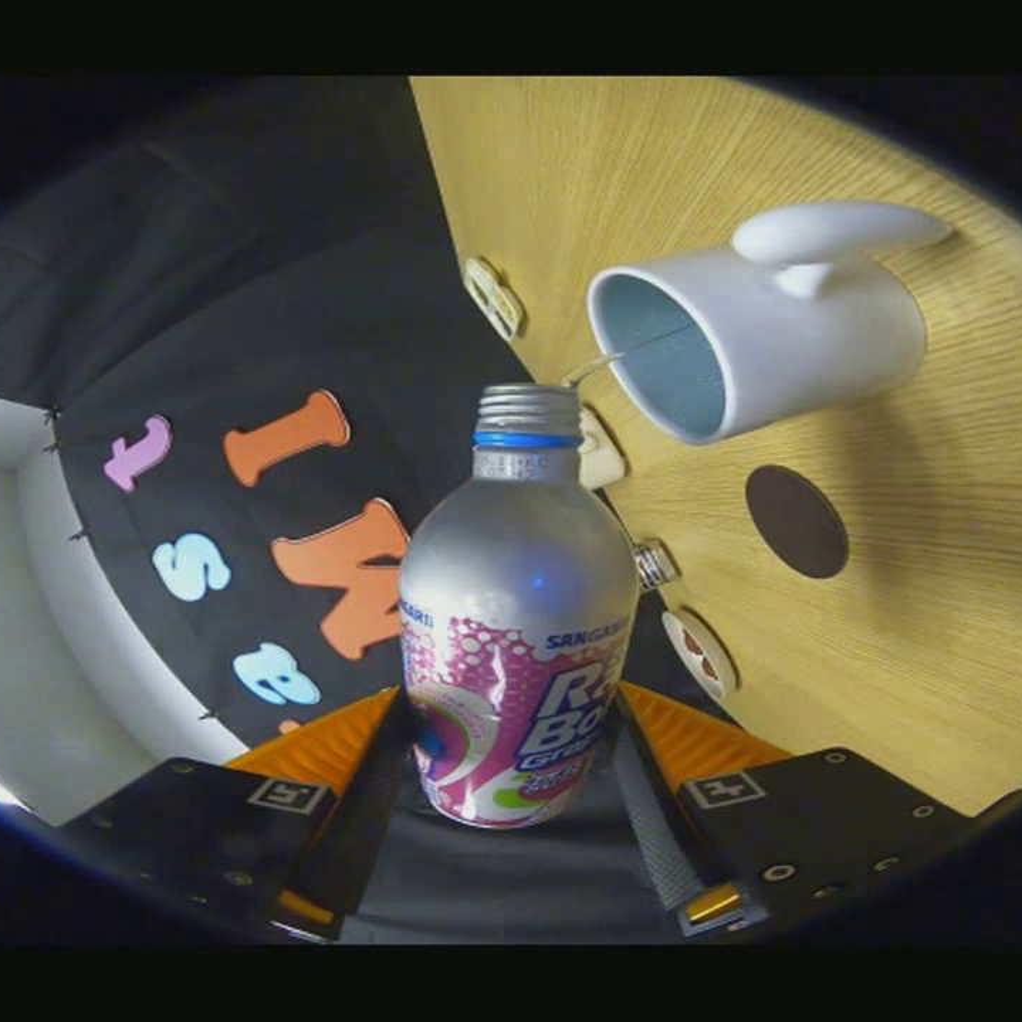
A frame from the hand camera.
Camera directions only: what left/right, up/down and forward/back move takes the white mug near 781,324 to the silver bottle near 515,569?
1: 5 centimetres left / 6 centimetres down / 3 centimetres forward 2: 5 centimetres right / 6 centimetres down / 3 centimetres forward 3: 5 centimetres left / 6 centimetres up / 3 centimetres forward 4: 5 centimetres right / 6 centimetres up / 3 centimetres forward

1

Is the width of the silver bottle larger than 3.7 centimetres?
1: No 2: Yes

2

